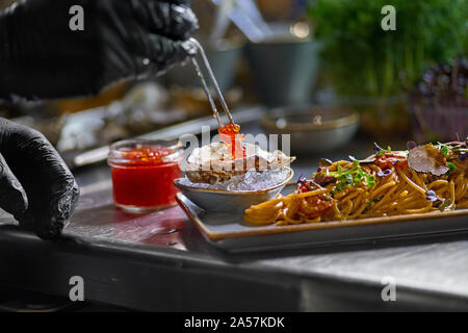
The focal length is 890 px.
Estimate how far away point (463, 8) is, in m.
1.167
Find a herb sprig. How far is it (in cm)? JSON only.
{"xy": [351, 177], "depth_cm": 80.2}
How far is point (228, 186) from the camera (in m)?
0.817
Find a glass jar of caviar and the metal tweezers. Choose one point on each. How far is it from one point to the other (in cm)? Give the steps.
Glass jar of caviar: pixel (145, 174), depth ~ 89.1 cm
Metal tweezers: pixel (212, 81), depth ~ 83.3 cm
Offset across the image ~ 11.1 cm
Depth offset = 89.1 - 83.3 = 5.8 cm
Distance = sqrt(offset across the image**2 + depth offset**2) = sqrt(11.1**2 + 5.8**2) = 12.5 cm
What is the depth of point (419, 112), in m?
1.071
